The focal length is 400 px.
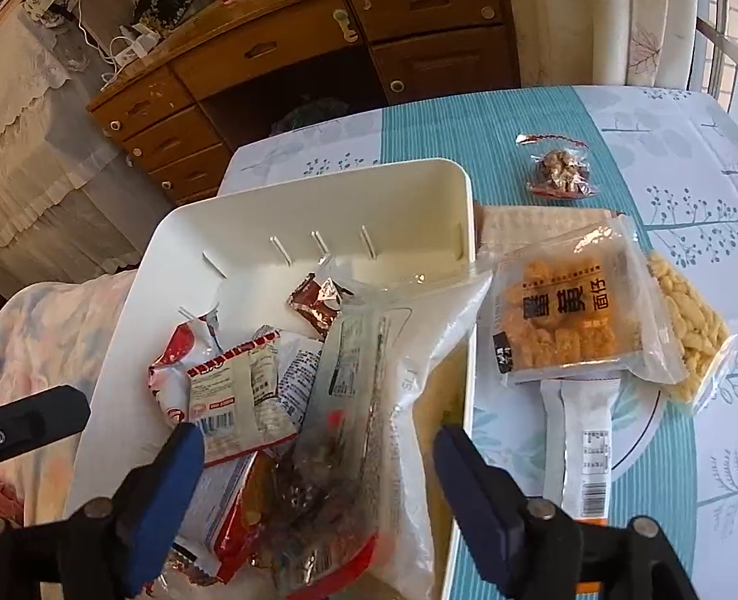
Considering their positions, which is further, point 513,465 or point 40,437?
point 513,465

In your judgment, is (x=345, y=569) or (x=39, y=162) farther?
(x=39, y=162)

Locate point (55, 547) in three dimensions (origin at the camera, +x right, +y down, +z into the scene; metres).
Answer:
(-0.062, 0.050, 0.049)

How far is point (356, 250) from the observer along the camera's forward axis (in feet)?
1.040

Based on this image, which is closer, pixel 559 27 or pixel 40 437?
pixel 40 437

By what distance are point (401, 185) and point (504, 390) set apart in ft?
0.484

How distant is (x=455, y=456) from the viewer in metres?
0.099

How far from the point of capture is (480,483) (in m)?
0.084

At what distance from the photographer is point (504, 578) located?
0.060 m

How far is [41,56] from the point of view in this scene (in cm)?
74.6

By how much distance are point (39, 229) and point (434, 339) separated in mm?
1702

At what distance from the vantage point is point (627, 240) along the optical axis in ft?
0.632

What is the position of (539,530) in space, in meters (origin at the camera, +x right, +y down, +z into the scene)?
(0.036, 0.045, 0.065)

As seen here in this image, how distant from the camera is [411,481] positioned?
0.467 ft

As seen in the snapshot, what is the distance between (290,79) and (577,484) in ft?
4.744

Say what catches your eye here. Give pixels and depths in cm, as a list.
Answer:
- small nut packet (560, 169): 27.7 cm
- orange snack bag (566, 318): 20.1 cm
- dried-fruit pouch (317, 480): 18.6 cm

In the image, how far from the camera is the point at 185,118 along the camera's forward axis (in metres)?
0.971

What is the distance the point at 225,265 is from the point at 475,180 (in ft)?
0.789
